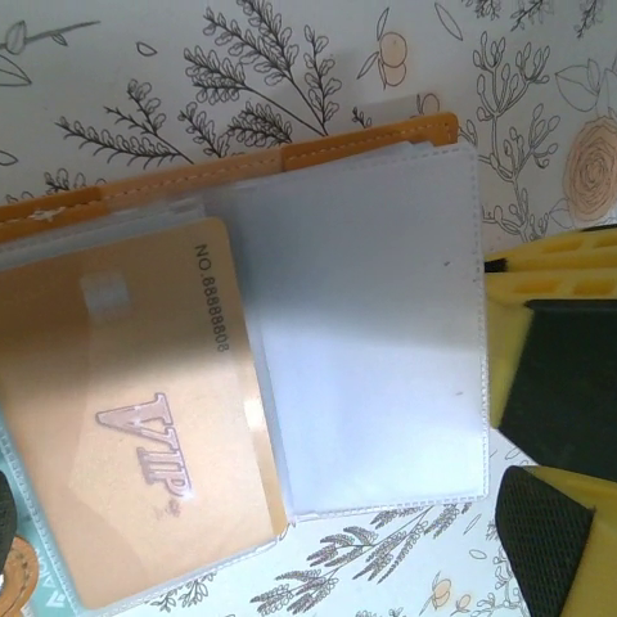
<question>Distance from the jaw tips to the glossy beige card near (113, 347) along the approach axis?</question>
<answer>18mm</answer>
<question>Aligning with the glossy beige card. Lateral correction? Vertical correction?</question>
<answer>left: 28mm / up: 21mm</answer>
